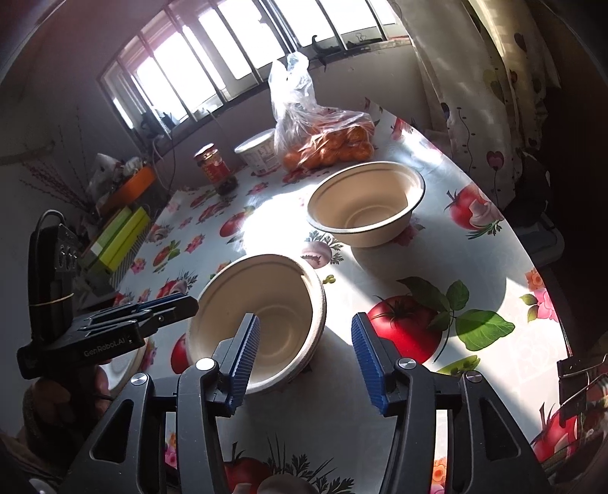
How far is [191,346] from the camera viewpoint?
0.572 ft

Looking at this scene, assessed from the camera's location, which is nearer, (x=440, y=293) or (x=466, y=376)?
(x=466, y=376)

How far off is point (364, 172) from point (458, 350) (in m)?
0.225

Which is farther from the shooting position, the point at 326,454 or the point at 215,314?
the point at 215,314

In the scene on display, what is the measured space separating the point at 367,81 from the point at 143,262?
0.830 metres

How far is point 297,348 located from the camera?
0.625 feet

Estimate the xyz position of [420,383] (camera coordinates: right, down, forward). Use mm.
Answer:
(39, 43, 64)

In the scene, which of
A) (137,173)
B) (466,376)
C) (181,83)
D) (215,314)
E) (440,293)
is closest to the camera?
(466,376)

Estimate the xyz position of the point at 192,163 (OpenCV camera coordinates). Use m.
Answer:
(-0.420, -0.359, 0.762)

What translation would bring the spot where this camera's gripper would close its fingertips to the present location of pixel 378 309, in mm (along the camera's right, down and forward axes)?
(64, 8, 64)

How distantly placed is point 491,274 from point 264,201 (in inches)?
15.31

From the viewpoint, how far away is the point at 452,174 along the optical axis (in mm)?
244

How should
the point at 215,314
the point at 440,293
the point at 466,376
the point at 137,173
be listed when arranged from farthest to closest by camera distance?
the point at 137,173 > the point at 215,314 > the point at 440,293 > the point at 466,376

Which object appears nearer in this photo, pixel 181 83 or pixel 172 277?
pixel 172 277

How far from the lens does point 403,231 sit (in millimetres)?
238

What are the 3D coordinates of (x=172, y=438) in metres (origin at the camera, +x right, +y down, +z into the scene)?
(-0.146, 0.199, 0.169)

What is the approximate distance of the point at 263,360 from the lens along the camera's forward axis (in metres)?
0.192

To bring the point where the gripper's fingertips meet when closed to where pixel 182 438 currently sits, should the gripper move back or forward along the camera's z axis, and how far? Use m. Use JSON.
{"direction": "back", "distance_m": 0.088}

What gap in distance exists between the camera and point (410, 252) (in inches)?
8.54

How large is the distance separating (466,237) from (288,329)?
0.650 ft

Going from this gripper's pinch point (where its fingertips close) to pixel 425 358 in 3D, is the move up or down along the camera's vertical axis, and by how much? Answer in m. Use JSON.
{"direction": "down", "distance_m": 0.038}

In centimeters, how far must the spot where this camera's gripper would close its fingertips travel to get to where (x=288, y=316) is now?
8.7

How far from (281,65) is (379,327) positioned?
436mm

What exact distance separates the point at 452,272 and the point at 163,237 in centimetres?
69.2

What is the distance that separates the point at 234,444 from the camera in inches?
5.97

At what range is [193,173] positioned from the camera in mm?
788

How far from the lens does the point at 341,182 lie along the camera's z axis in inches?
11.00
